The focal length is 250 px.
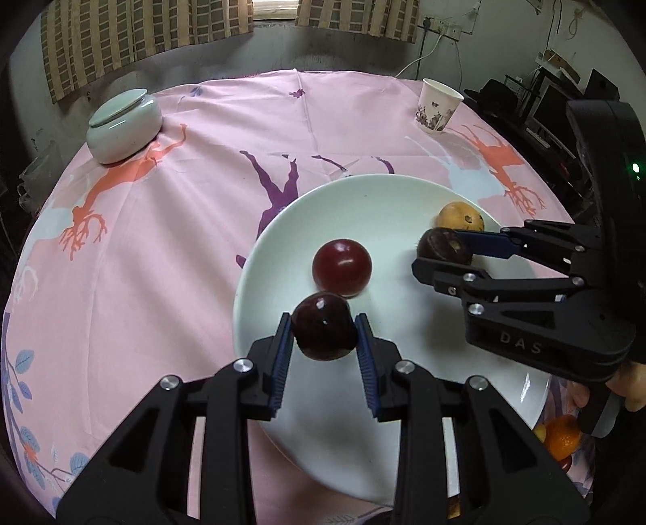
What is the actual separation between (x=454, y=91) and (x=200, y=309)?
46.5 cm

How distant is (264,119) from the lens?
31.7 cm

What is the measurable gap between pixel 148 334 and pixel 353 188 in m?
0.204

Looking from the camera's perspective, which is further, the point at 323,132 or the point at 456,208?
the point at 323,132

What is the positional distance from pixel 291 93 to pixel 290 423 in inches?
18.20

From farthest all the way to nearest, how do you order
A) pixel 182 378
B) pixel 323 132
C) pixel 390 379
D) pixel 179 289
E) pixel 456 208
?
1. pixel 323 132
2. pixel 456 208
3. pixel 179 289
4. pixel 182 378
5. pixel 390 379

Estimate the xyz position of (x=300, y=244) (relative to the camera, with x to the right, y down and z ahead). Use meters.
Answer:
(-0.016, -0.008, 0.179)

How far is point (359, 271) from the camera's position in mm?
154

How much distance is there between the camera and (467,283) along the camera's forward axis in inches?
4.29

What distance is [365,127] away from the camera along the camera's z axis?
0.328 meters

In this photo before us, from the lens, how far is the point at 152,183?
229mm

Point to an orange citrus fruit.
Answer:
(563, 438)

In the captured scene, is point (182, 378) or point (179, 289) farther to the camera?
point (179, 289)

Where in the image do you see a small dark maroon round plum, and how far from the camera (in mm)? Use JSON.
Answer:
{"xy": [325, 329], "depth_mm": 106}

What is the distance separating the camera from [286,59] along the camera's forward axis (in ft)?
2.447

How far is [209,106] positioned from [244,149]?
0.578ft

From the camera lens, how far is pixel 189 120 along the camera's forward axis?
30.7 cm

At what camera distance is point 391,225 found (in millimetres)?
211

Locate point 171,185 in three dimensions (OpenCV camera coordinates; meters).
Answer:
(-0.163, -0.077, 0.224)
